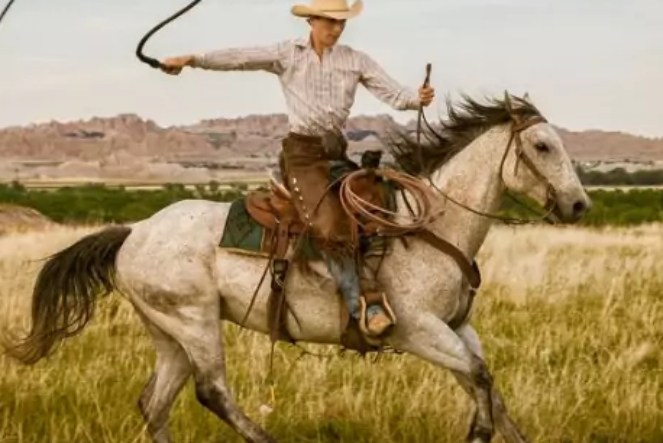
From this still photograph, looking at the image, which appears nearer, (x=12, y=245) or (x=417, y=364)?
(x=417, y=364)

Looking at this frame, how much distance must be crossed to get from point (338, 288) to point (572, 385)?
3.22 meters

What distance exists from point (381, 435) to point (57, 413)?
2.61 m

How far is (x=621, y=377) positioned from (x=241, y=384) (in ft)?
11.1

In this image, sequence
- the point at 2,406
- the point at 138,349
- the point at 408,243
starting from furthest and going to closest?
the point at 138,349 → the point at 2,406 → the point at 408,243

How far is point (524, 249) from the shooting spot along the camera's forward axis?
23988mm

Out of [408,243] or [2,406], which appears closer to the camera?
[408,243]

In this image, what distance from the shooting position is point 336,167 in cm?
775

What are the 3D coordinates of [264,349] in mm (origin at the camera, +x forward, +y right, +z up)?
(11308, -643, -1230)

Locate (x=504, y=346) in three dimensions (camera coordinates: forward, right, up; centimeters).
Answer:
(1169, 174, -126)

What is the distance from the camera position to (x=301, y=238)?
750cm

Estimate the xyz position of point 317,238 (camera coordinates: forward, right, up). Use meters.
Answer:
(7.43, -0.09, -0.11)

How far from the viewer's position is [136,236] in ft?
26.3

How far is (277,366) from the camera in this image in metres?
10.7

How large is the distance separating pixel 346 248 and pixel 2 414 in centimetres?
336

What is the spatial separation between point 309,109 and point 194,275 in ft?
4.35

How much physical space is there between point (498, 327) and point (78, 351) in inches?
179

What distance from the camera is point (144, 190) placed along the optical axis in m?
66.1

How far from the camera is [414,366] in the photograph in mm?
10564

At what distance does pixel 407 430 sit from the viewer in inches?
334

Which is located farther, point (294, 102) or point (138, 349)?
point (138, 349)

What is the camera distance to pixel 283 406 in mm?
9454

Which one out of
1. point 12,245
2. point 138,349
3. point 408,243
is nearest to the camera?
point 408,243
